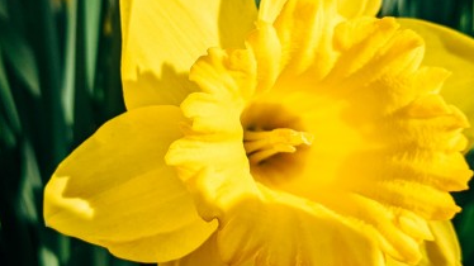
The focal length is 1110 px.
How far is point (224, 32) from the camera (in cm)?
21.6
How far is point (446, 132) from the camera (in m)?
0.213
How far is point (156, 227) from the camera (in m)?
0.200
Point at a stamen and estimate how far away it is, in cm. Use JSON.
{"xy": [273, 142], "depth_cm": 22.6}
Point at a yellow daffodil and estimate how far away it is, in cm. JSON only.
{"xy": [280, 150], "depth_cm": 22.7}
